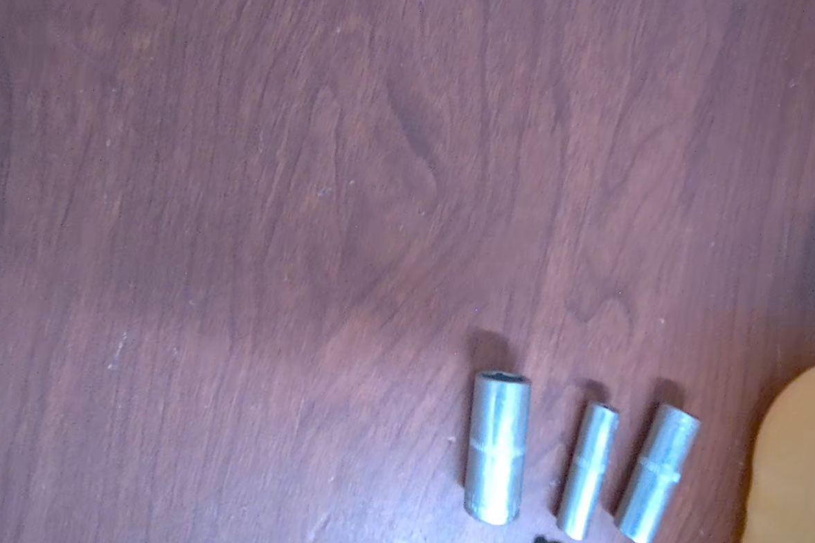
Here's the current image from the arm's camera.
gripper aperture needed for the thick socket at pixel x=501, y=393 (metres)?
0.019

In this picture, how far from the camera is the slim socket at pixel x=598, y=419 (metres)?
0.170

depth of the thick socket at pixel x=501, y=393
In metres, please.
0.157

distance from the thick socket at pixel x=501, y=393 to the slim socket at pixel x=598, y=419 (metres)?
0.041

